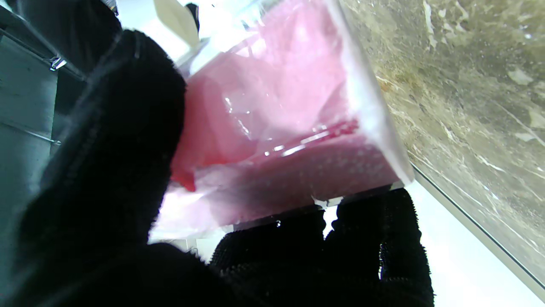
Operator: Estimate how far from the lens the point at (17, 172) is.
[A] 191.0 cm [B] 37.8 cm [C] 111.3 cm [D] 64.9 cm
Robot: A
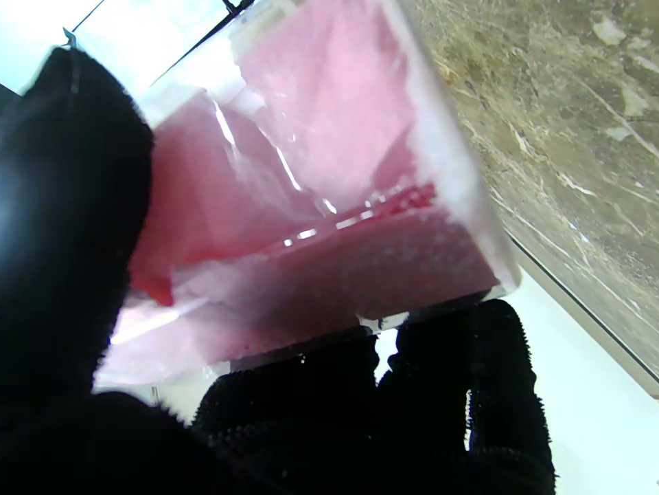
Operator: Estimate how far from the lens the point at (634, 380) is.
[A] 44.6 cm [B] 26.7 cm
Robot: A
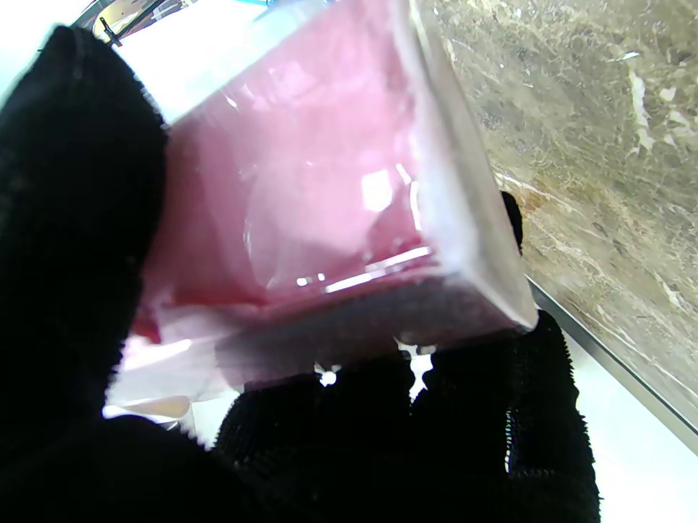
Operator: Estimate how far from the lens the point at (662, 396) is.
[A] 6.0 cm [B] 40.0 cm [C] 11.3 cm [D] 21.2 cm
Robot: B
